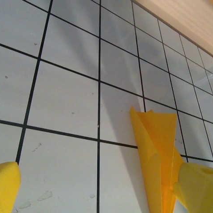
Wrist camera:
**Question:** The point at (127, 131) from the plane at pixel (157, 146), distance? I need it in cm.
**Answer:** 5.1

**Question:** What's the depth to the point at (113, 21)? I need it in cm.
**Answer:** 38.5

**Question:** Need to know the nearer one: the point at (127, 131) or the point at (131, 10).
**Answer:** point at (127, 131)

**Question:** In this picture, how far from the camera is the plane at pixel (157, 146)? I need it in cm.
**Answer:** 27.4

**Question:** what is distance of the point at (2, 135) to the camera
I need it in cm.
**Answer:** 17.8

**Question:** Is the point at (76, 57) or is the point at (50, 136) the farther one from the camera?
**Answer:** point at (76, 57)

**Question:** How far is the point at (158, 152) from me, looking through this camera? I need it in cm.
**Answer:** 24.5

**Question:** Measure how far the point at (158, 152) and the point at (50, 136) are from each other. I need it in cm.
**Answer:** 14.7

